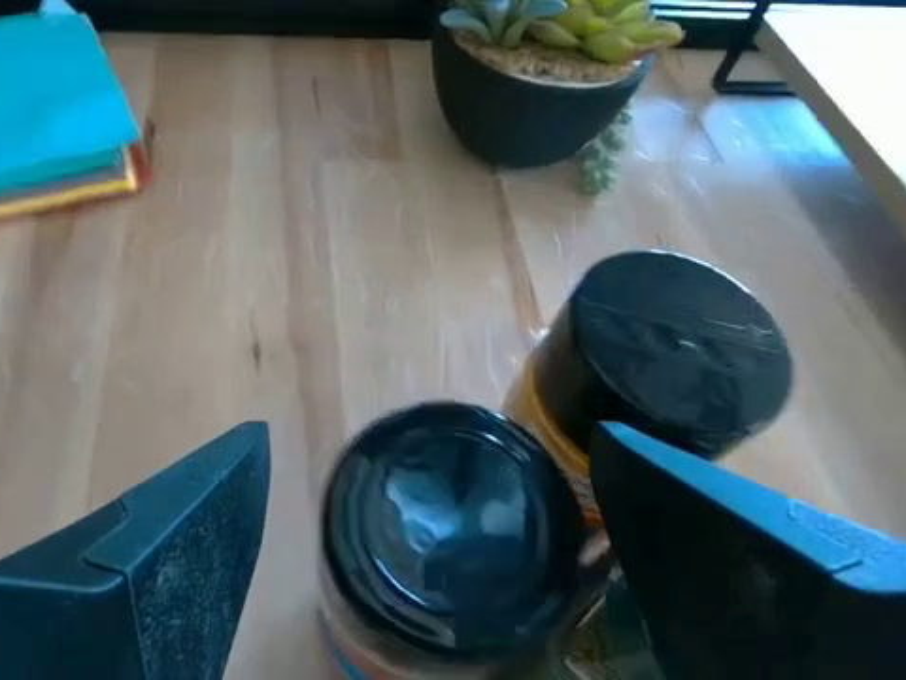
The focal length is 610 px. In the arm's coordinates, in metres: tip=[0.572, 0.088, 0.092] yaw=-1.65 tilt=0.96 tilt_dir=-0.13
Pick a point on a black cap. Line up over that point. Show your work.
Black cap: at (450, 509)
Spot straight below the gripper: (435, 444)
Gap right in the picture ≈ 0.002 m
Gap up in the picture ≈ -0.012 m
Picture right, in the arm's axes = (cos(yaw), sin(yaw)) = (cos(-1.65), sin(-1.65)) = (-0.079, -0.997)
Picture up, in the arm's axes = (-sin(yaw), cos(yaw)) = (0.997, -0.079)
Move = gap right × picture right + gap up × picture up = 0.002 × (-0.079, -0.997) + (-0.012) × (0.997, -0.079) = (-0.012, -0.001) m
Goal = tip + move = (0.572, 0.088) + (-0.012, -0.001) = (0.560, 0.087) m
Length of the move = √((-0.012)² + (-0.001)²) = 0.012 m
Lined up before the move (within 0.02 m)? 0.012 < 0.02, so yes
